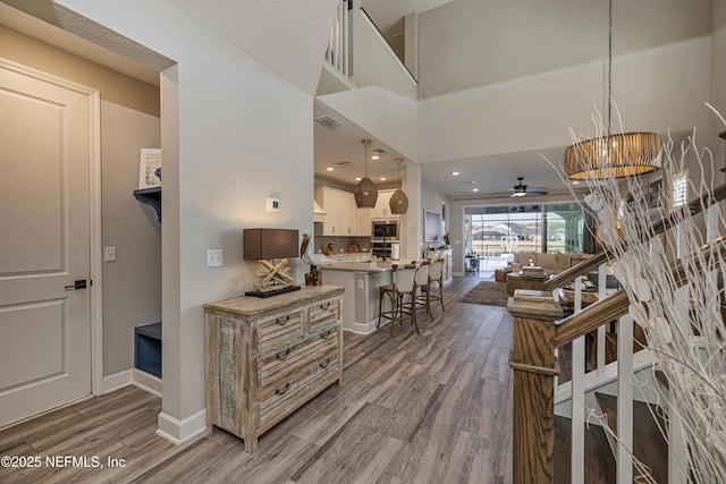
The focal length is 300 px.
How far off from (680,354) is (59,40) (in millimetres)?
3769

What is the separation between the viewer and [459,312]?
531 cm

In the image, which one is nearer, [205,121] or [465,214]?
[205,121]

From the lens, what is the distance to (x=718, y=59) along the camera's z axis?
3.63 metres

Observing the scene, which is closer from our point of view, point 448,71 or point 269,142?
point 269,142

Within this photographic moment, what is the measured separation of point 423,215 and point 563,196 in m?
4.57

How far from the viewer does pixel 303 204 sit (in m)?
2.88

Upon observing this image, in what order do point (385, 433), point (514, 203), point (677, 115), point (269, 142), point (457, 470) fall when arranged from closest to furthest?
point (457, 470)
point (385, 433)
point (269, 142)
point (677, 115)
point (514, 203)

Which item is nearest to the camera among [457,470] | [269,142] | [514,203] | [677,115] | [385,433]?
[457,470]

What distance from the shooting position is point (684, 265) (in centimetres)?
69

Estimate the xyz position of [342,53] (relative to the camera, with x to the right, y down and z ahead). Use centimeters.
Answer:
(-22, -201, 323)

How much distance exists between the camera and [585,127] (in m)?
4.33

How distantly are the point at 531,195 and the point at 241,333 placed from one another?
9458mm

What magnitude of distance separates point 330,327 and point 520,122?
436 cm

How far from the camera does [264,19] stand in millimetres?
2189

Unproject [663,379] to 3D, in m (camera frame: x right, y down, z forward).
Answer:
(1.66, 0.76, 1.67)

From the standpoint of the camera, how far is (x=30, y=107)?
2.20 meters

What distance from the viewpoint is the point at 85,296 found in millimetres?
2459

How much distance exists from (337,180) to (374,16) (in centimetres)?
335

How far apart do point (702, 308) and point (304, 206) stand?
2634 millimetres

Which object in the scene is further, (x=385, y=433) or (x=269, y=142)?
(x=269, y=142)

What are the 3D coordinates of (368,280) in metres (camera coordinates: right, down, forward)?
(0.07, 0.53, 4.17)

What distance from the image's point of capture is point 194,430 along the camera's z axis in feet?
6.57
